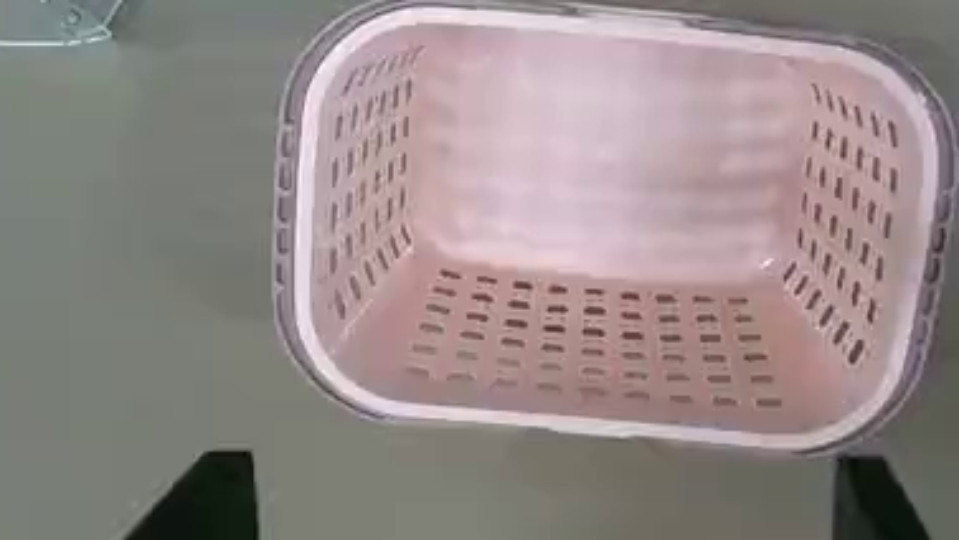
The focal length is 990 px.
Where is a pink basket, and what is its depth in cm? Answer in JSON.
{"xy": [567, 219], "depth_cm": 61.3}
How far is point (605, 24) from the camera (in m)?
0.427
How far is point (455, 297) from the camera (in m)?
0.572
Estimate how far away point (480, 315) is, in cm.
55.6
